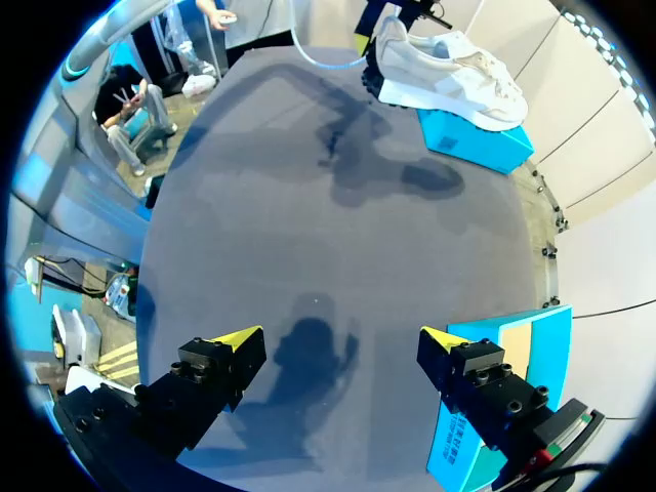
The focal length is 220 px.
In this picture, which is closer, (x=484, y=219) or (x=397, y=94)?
(x=397, y=94)

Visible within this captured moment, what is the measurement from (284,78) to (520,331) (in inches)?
37.92

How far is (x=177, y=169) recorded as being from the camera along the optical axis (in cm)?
37.8

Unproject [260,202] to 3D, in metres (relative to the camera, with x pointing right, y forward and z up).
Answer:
(-0.154, 0.381, 0.094)

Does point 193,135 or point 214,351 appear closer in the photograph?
point 214,351

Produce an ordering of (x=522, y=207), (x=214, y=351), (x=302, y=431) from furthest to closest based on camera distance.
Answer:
(x=522, y=207) → (x=302, y=431) → (x=214, y=351)

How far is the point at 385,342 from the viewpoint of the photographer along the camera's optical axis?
1.126ft

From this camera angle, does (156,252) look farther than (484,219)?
No

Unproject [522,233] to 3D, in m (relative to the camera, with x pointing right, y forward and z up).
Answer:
(0.499, 0.446, 0.053)

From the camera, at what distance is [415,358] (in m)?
0.34

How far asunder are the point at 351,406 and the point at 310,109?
0.66m

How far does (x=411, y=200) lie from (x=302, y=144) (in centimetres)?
26.3

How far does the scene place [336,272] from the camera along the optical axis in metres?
0.36

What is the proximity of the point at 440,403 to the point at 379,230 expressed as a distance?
371mm

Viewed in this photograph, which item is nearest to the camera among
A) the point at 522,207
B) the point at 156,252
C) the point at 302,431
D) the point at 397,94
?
the point at 397,94

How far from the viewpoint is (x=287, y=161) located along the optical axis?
1.343 ft

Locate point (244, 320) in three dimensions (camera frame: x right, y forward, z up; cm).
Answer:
(-16.5, 32.5, -11.5)

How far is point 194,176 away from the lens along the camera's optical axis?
37.9 centimetres

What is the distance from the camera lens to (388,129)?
46.6 centimetres

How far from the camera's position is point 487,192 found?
45.9cm

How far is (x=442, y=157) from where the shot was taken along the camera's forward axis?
465 mm

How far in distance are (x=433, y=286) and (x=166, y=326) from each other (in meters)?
0.52

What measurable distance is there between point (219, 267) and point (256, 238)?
0.09m
